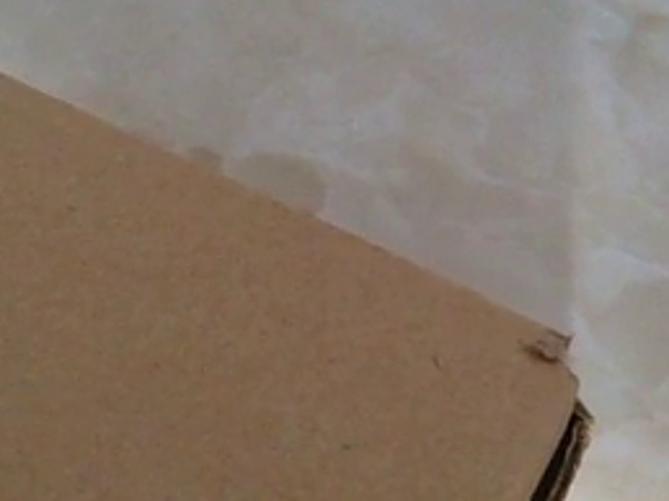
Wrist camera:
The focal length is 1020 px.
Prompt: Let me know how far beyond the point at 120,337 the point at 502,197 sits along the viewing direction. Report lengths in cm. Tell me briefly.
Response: 16.7 centimeters.

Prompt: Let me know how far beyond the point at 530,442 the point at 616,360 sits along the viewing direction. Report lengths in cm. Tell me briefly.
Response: 15.6 centimeters.

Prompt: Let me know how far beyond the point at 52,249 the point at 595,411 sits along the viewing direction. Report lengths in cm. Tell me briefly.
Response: 14.2 centimeters.

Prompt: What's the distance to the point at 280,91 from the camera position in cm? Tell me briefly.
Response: 27.6 centimeters.

